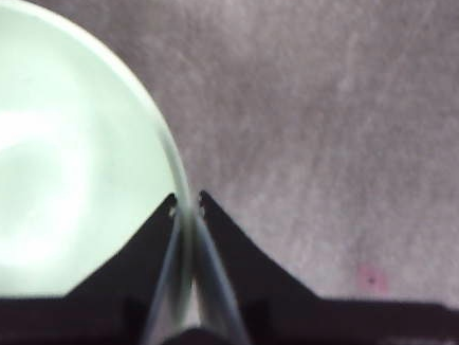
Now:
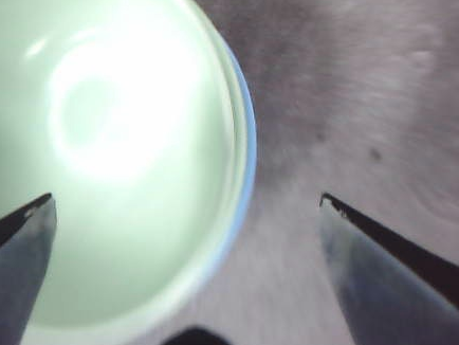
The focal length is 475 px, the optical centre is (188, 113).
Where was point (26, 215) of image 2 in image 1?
on the gripper
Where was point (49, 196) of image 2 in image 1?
on the gripper
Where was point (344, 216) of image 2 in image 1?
on the gripper
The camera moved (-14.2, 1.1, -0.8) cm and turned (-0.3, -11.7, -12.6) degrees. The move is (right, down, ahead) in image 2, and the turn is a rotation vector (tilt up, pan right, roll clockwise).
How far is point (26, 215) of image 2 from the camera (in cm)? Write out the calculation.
In image 1: it moves with the camera, so can't triangulate
Estimated depth ≈ 11.2 cm
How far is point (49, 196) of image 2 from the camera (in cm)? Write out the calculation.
In image 1: it moves with the camera, so can't triangulate
Estimated depth ≈ 12.7 cm
